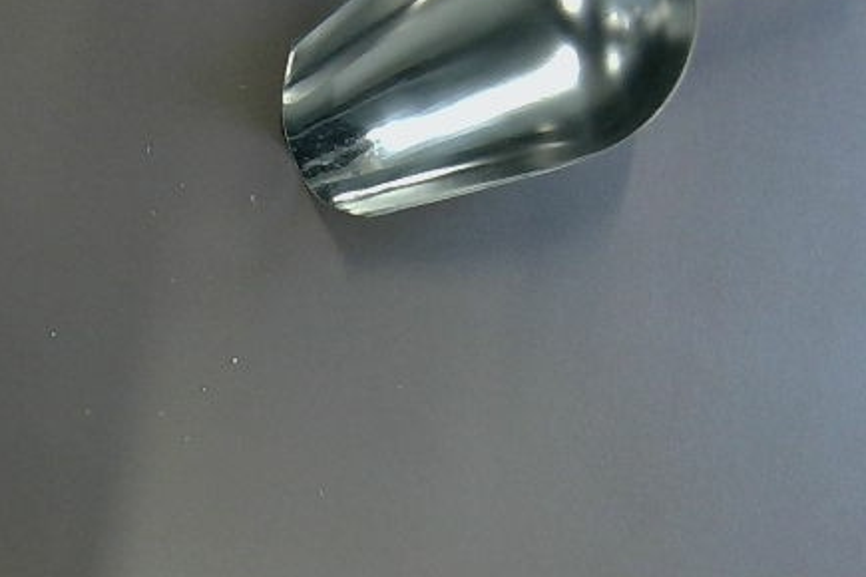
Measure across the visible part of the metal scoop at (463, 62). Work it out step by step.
Physical span ≈ 15.0 cm
Edges: (283, 111), (695, 1)
Apparent span = √((695 − 283)² + (111 − 1)²) = 426 px
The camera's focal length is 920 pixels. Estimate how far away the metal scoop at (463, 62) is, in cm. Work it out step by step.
Distance = focal length × physical span / apparent span = 920 × 15.0 / 426 = 32.4 cm
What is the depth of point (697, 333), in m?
0.366
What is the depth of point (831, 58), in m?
0.364
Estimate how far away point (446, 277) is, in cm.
36.1
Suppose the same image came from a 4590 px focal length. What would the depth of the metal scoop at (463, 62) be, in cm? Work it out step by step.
Distance = focal length × physical span / apparent span = 4590 × 15.0 / 426 = 161.6 cm
